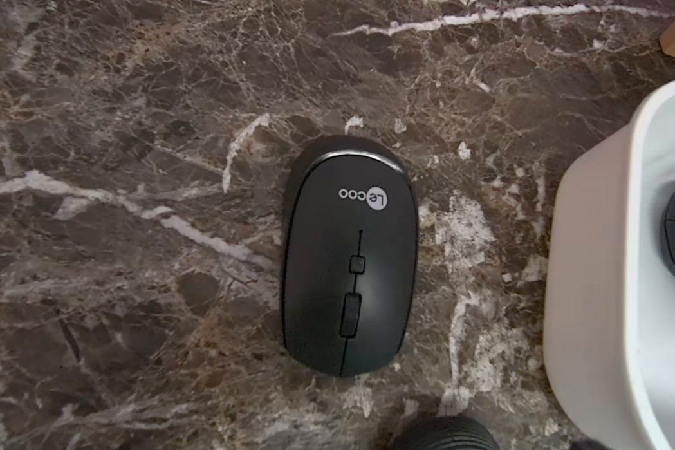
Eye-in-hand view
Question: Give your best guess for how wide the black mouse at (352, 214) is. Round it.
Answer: 5 cm

